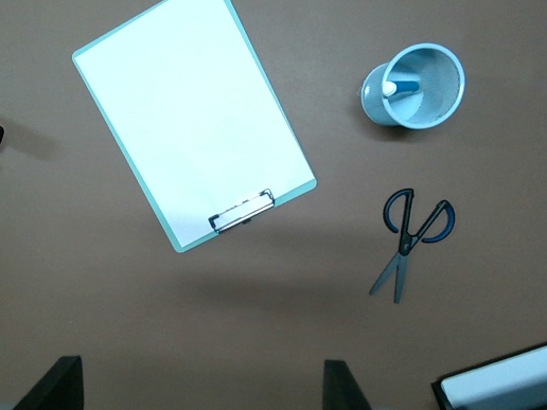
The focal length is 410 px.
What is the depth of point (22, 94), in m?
0.56
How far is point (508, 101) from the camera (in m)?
0.53
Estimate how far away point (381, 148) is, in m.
0.55
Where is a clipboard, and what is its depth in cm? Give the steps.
Position in the image: (175, 79)
Endpoints: (143, 12), (247, 221)
Apparent span = √((247 - 143)² + (221 - 12)²) = 233 px
Actual span ≈ 30.9 cm
Depth = focal length · actual span / apparent span = 410 · 30.9 / 233 = 54.4 cm
